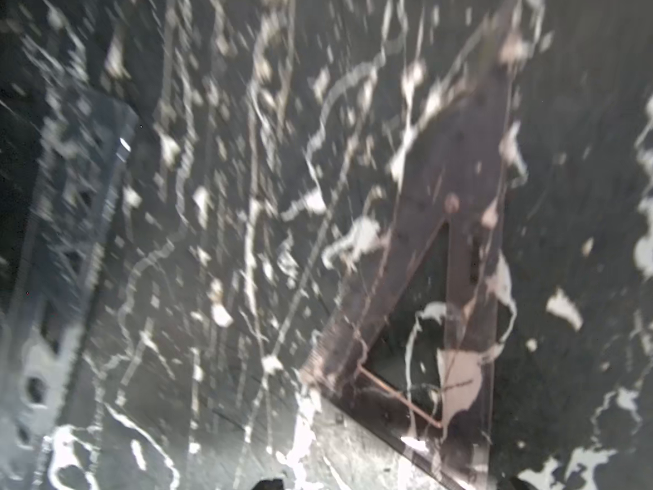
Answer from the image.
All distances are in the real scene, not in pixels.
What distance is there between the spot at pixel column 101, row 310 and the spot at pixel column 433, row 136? 13.4 centimetres
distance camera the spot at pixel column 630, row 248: 8.8 centimetres
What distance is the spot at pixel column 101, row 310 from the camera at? 15.6 centimetres
